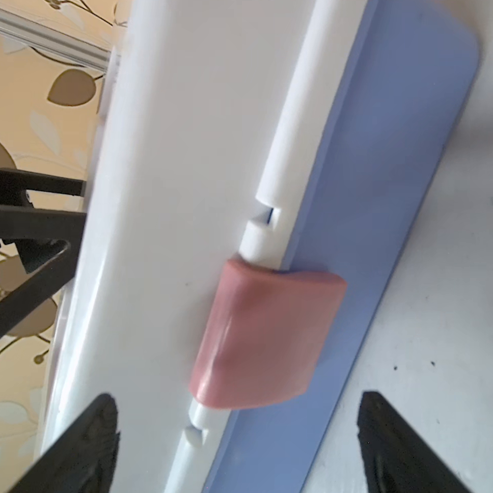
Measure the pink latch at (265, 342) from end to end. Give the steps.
True size: about 5.1 cm
Edges: (246, 409), (286, 272)
Size in the image = sqrt((286 - 246)^2 + (409 - 272)^2) = 143 px
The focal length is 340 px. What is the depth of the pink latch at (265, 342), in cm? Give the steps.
Distance = focal length * true size / size in the image = 340 * 5.1 / 143 = 12.1 cm
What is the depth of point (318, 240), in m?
0.125
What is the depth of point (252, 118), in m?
0.099
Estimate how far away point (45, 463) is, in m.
0.067
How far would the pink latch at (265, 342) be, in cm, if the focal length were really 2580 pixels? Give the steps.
Distance = focal length * true size / size in the image = 2580 * 5.1 / 143 = 92.0 cm
